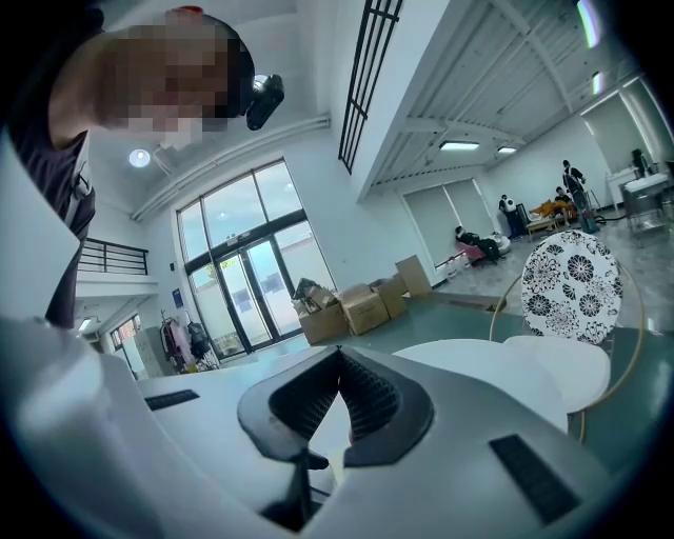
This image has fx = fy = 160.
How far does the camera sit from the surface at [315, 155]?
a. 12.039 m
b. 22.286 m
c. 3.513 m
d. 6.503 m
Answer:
c.
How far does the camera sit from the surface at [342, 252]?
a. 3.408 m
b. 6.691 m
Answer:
a.
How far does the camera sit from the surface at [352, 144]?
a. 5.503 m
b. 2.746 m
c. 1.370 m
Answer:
b.
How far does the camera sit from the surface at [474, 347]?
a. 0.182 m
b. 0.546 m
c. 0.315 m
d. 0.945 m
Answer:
c.
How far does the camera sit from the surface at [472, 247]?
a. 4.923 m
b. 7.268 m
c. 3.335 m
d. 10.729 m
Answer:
c.
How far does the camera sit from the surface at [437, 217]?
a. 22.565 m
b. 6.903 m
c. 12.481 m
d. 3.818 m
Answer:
d.
